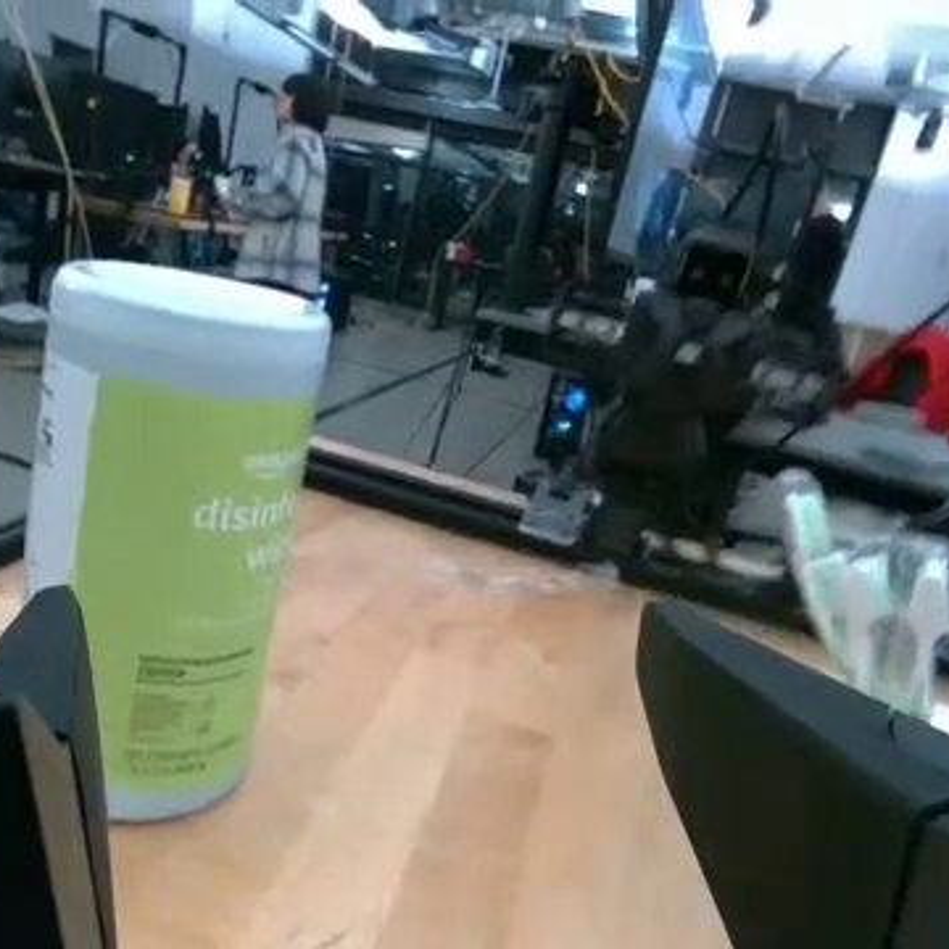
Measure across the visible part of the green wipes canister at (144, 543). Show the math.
Actual size ≈ 10.3 cm
Endpoints: (29, 524), (284, 568)
Size in the image = √((284 - 29)² + (568 - 524)²) = 259 px
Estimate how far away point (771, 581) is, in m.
0.754
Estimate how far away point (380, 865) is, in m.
0.368
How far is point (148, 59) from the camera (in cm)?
493.7
